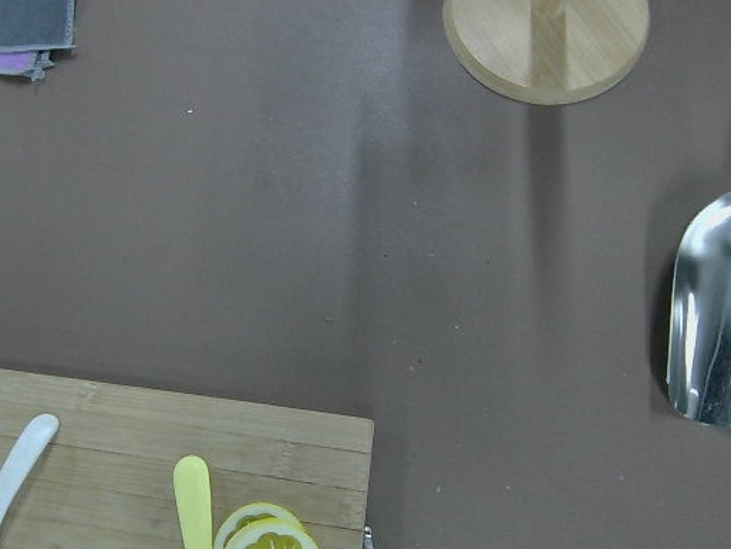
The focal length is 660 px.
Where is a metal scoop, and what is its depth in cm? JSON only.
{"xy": [711, 369], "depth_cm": 40.4}
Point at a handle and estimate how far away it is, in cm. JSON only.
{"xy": [191, 474], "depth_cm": 40.0}
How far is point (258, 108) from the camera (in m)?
0.49
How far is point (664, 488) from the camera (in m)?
0.40
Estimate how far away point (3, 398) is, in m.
0.43
